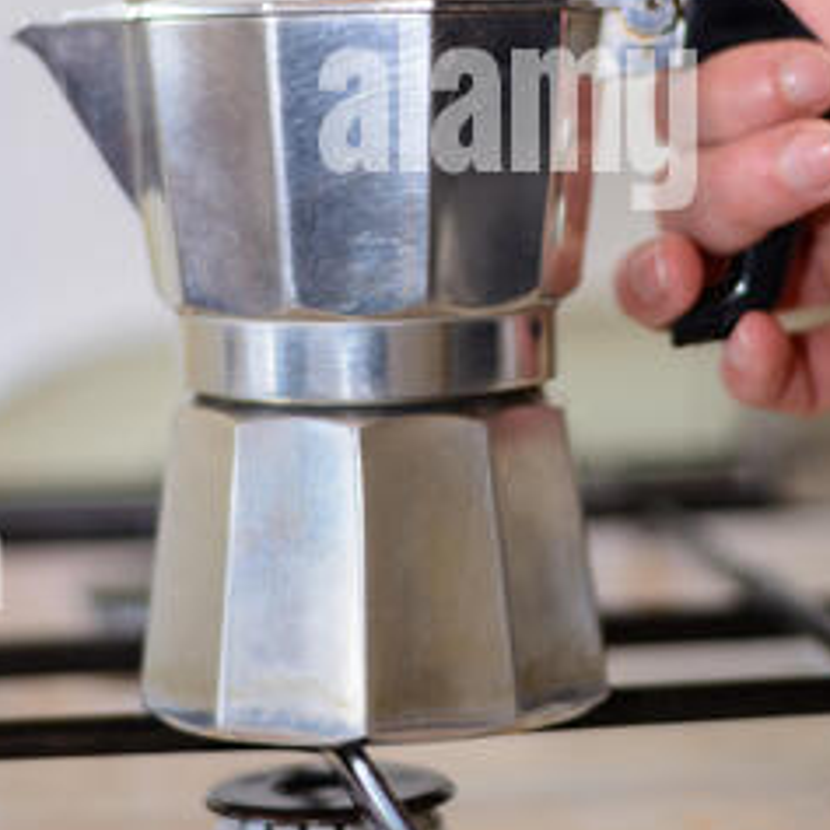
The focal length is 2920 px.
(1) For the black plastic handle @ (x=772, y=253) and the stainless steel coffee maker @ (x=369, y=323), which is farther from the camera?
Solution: The more distant is the black plastic handle.
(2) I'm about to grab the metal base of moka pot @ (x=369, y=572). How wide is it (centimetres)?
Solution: 7.8 centimetres, roughly.
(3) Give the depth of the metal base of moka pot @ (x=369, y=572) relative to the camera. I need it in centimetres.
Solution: The metal base of moka pot @ (x=369, y=572) sits about 52.2 centimetres away.
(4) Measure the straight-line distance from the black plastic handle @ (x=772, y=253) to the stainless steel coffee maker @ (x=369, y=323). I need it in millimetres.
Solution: It comes to 123 millimetres.
